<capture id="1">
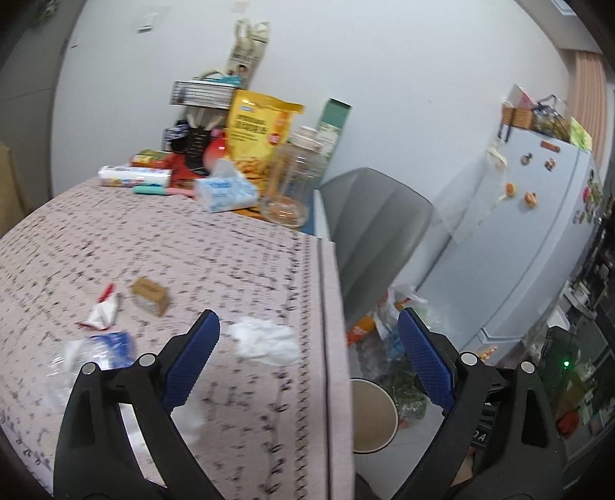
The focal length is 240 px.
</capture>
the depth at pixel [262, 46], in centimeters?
64.8

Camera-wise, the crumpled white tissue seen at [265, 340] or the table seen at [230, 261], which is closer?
crumpled white tissue

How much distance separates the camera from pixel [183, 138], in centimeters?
73.4

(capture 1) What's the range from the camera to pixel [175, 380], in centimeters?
6.4

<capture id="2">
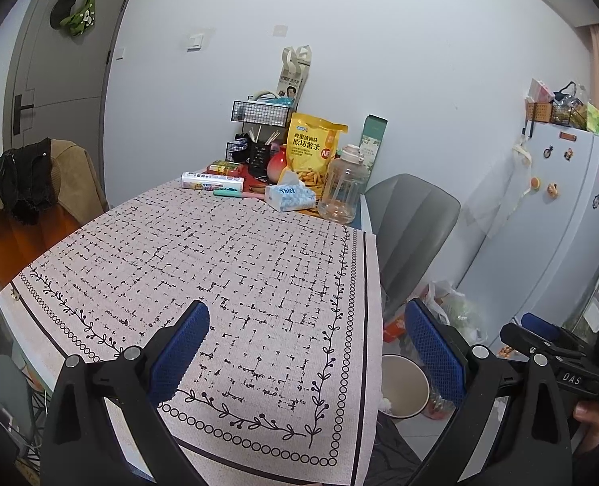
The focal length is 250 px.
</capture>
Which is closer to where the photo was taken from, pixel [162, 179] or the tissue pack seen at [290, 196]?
tissue pack seen at [290, 196]

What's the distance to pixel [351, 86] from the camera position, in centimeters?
91.9

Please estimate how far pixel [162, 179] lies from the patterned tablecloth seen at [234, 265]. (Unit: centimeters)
123.9

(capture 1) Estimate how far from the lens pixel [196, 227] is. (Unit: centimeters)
42.3

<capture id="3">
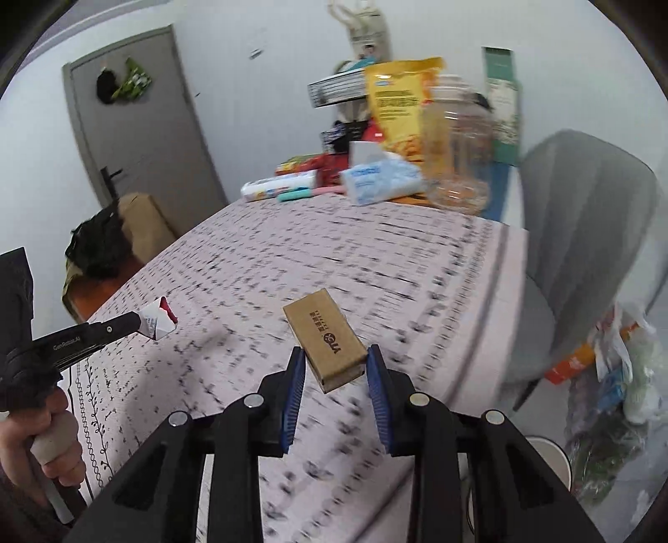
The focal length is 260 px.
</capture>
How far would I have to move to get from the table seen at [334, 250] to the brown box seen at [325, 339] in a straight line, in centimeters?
24.5

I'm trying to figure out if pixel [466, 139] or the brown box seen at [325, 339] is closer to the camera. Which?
brown box seen at [325, 339]

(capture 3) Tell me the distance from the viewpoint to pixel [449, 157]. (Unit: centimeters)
33.6

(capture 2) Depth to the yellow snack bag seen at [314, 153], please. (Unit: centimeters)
82.0

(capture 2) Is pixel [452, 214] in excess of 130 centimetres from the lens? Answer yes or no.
no

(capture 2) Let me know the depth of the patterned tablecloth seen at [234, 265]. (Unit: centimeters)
45.8

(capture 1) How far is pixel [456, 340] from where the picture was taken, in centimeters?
85.1

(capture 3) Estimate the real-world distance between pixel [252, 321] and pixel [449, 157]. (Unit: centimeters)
36.9

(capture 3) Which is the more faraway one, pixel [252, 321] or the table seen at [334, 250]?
table seen at [334, 250]

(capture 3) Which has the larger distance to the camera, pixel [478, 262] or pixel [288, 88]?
pixel [288, 88]

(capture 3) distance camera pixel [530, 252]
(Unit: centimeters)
58.7

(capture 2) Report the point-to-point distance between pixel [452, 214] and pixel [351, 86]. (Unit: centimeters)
69.9

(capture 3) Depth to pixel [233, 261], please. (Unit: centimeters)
39.7

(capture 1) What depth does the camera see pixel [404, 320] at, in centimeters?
10.7

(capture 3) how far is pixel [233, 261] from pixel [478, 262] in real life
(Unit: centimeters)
36.2

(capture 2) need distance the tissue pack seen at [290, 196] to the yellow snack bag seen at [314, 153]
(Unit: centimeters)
23.0

